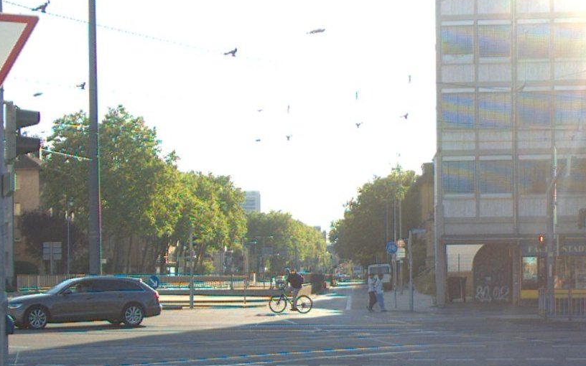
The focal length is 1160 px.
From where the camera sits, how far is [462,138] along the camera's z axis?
55294mm

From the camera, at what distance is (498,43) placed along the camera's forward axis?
5533 centimetres

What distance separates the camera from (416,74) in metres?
29.0

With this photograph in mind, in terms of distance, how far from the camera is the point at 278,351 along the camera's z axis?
889 inches

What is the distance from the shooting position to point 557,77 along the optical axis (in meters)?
54.9

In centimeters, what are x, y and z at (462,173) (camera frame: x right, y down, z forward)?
(809, -44, 5513)

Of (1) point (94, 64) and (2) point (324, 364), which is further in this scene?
(1) point (94, 64)

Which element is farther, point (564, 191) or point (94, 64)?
point (564, 191)

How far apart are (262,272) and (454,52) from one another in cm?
2376

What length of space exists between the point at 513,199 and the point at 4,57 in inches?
1764

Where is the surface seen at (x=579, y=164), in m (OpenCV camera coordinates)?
(13.17, -0.83, 52.81)

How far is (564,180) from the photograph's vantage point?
54519 mm

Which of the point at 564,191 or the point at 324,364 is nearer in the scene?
the point at 324,364

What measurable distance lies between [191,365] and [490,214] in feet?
122

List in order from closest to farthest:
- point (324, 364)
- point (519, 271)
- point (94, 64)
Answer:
1. point (324, 364)
2. point (94, 64)
3. point (519, 271)

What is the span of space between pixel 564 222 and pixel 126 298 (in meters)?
26.1

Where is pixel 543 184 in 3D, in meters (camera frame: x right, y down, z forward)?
(11.93, 0.04, 54.87)

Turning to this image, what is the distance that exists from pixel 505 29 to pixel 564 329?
2861 centimetres

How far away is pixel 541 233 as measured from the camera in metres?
54.5

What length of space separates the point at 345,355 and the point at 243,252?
3788 cm

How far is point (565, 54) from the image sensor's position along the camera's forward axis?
54.8 m

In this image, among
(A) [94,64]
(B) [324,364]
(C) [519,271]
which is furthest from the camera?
(C) [519,271]

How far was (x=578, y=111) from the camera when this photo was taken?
179ft
